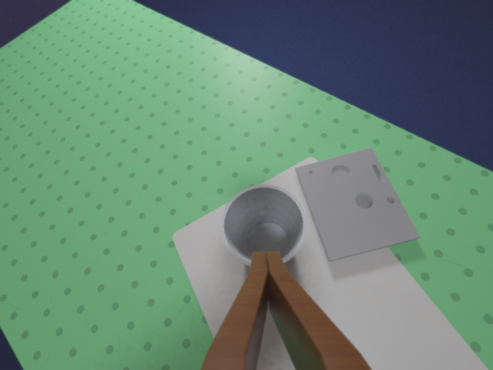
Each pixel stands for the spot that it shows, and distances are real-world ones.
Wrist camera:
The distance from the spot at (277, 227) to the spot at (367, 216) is 0.10 m.
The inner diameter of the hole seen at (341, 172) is 0.02 m.
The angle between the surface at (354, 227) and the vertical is 90°.
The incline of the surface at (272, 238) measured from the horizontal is 0°.
